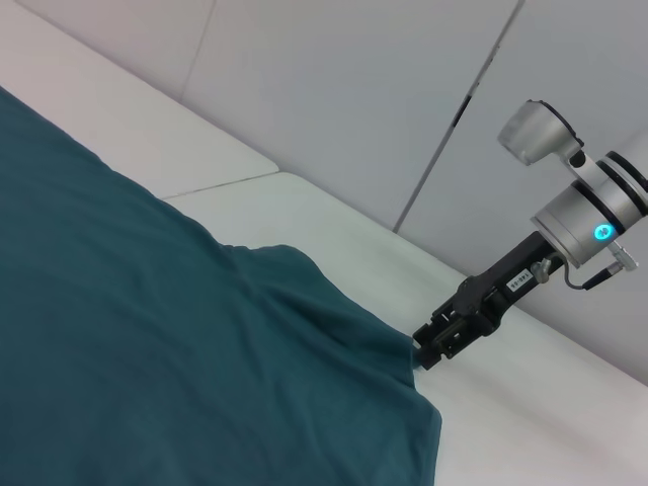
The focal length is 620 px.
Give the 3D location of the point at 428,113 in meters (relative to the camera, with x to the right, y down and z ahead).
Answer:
(0.141, -0.167, 0.780)

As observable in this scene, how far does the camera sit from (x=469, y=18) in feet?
2.399

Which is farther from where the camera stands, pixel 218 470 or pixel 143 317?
pixel 143 317

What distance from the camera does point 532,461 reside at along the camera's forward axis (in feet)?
1.642

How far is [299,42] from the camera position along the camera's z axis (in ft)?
2.706

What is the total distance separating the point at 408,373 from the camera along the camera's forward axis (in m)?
0.508

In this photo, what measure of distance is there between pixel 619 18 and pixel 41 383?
661mm

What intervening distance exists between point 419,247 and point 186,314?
0.443 metres

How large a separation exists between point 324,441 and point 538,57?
524 mm

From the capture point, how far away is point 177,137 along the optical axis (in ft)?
2.606

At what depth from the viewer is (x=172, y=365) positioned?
40.6cm

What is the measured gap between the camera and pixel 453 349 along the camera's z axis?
52.0 centimetres

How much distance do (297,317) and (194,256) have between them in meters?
0.106

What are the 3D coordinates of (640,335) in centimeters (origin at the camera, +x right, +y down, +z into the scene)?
(38.9, 10.8, 75.0)

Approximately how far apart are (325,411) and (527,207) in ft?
1.459

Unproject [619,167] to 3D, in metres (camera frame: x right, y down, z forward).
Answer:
(0.217, -0.057, 0.449)

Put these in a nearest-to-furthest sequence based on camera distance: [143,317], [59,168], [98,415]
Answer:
[98,415] < [143,317] < [59,168]

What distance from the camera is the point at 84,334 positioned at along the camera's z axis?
396 millimetres

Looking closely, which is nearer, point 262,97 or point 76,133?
point 76,133

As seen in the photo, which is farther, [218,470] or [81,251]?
[81,251]

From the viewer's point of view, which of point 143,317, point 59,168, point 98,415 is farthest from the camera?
point 59,168

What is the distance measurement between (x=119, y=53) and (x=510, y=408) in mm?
758

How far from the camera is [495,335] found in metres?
0.687
